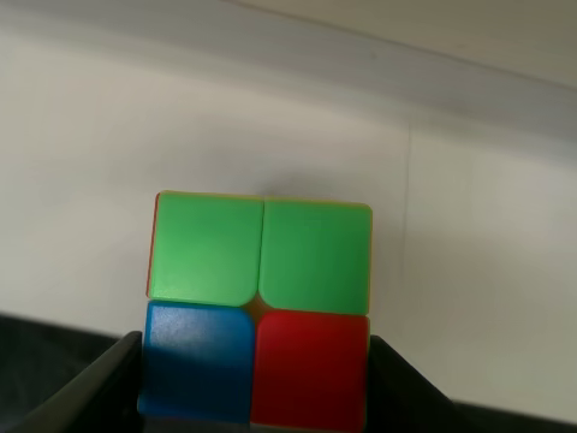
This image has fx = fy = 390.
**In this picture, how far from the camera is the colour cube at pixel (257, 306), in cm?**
8.9 centimeters

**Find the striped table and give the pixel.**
Not found

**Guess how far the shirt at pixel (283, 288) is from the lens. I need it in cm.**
No shirt visible

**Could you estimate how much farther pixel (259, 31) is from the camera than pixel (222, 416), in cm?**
15.3 centimeters

